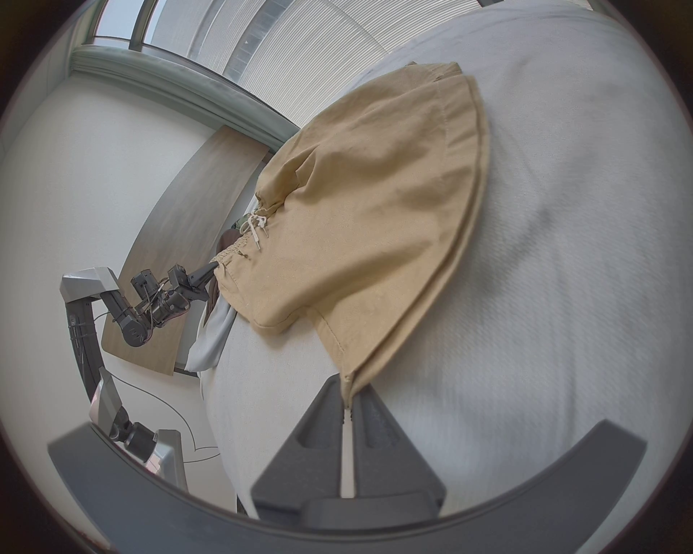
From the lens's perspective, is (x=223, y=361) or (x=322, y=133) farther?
(x=223, y=361)

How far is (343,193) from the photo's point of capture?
162 millimetres

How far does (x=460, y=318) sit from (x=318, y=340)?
0.092 m

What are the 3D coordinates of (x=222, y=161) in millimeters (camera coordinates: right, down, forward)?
(-766, -717, 915)

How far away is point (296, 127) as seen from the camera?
3.284ft

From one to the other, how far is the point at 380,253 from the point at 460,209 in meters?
0.045

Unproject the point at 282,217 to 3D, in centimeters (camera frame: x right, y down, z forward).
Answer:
(-9.8, -9.3, 27.5)

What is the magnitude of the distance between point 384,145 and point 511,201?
3.53 inches

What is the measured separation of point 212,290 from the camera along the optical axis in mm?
436

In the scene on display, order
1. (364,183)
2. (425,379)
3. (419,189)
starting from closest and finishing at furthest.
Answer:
(425,379), (419,189), (364,183)

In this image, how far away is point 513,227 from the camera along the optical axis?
0.198 feet

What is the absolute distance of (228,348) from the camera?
1.021 ft

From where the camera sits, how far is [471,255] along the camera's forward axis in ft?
0.236

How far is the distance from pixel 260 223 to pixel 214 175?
956 millimetres

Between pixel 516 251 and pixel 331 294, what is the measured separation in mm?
104

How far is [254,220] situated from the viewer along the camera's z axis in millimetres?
350

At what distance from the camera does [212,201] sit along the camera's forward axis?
0.866m

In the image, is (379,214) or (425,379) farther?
(379,214)

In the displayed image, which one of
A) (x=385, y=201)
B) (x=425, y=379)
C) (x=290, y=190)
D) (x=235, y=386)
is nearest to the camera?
(x=425, y=379)

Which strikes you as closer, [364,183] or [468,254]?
[468,254]

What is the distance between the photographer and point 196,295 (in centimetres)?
33.7

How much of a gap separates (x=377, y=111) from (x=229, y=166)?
124.8 cm

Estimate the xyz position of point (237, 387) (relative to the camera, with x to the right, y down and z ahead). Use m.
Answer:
(-0.152, 0.155, 0.217)
